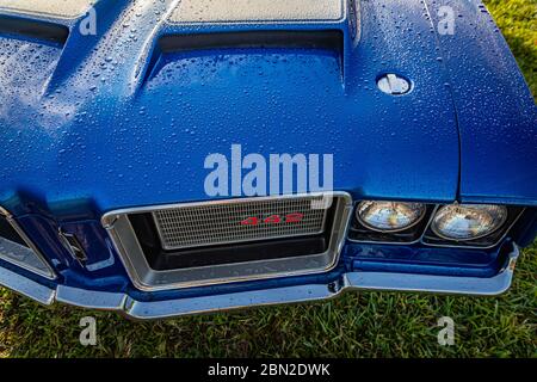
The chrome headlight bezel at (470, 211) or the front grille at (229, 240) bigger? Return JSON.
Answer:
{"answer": "front grille"}
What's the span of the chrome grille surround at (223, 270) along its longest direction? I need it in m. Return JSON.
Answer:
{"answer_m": 0.46}
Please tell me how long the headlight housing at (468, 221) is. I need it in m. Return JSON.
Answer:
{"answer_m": 0.15}
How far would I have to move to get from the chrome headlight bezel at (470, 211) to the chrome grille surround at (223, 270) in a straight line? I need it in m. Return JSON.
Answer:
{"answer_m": 0.52}
